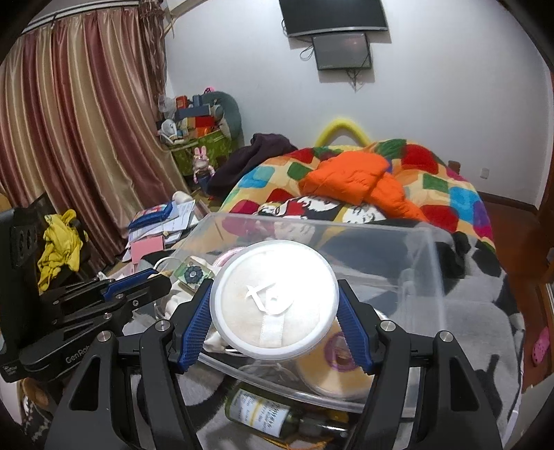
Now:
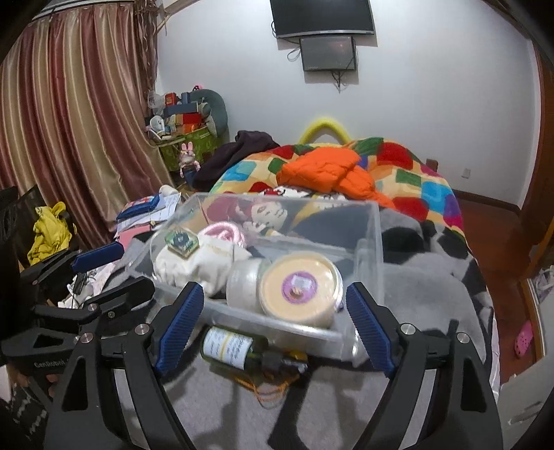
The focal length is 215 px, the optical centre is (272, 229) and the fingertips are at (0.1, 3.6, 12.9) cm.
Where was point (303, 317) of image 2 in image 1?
[349, 391]
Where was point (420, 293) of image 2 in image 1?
[465, 327]
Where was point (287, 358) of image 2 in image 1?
[328, 423]
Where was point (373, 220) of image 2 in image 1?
[428, 252]
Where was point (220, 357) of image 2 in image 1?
[249, 423]
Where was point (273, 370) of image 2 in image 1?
[311, 435]
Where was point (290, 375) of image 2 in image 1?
[330, 437]
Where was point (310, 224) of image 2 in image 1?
[344, 246]
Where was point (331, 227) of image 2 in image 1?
[369, 252]
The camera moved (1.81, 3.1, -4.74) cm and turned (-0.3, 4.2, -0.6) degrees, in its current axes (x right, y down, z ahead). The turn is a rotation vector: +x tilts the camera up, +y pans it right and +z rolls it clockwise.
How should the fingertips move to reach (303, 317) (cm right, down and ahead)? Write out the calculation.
Same point in image 1: (349, 391)
Lens distortion: too large to triangulate
Estimated depth ~ 14.6 cm
Right of the camera ~ 2.2 cm
Down from the camera ~ 6.4 cm
From the fingertips = (right, down, depth) - fingertips = (2.2, 6.4, 14.6) - (0.1, 3.6, 12.9) = (2.1, 2.8, 1.7) cm
If I closed now, would that point be between the fingertips? no
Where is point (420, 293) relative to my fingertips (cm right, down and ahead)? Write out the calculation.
Same point in image 1: (465, 327)
Lens distortion: too large to triangulate
Estimated depth ~ 19.6 cm
Right of the camera ~ 17.1 cm
Down from the camera ~ 7.3 cm
From the fingertips = (right, down, depth) - fingertips = (17.1, 7.3, 19.6) - (0.1, 3.6, 12.9) = (17.0, 3.7, 6.7) cm
If I closed now, would that point be between the fingertips? no
